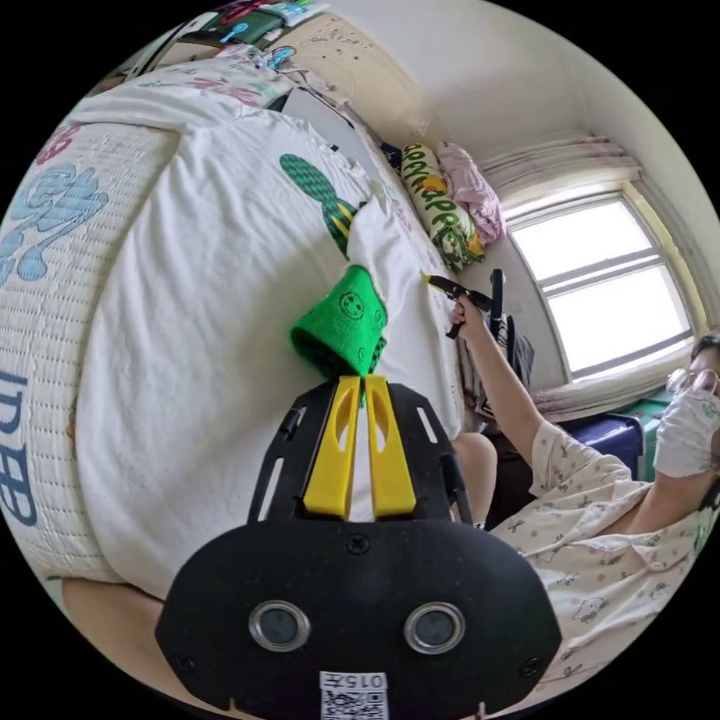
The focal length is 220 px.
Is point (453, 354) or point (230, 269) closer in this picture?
point (230, 269)

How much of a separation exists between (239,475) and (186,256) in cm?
18.5

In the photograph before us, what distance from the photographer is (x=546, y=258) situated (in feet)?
4.898

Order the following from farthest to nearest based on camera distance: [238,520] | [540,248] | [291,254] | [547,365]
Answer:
[540,248]
[547,365]
[291,254]
[238,520]

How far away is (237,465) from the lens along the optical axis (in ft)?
0.444

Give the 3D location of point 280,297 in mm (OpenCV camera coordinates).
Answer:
(-81, -64, 211)

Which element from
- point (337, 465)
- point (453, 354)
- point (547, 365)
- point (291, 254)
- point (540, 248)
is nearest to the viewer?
point (337, 465)

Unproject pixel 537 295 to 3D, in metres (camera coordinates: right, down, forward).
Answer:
(1.393, -0.528, 1.349)

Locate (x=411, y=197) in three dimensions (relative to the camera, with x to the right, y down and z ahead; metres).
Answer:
(0.380, -1.247, 1.391)

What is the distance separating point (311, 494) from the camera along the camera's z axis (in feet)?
0.204

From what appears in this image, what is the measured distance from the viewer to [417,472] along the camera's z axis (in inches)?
2.70

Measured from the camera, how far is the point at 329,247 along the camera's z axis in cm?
30.0

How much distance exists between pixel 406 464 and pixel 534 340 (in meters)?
1.827

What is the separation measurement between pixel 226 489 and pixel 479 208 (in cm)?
181.8

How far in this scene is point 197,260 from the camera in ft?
0.495

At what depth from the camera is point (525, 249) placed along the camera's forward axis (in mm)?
1636

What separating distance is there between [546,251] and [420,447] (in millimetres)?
2503

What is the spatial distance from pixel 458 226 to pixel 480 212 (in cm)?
22.1

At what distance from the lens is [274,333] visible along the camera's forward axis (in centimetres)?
19.5

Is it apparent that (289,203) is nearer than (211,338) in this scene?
No

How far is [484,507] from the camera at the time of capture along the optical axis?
43.4cm

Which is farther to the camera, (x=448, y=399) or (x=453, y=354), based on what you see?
(x=453, y=354)

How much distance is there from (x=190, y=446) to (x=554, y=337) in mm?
1945
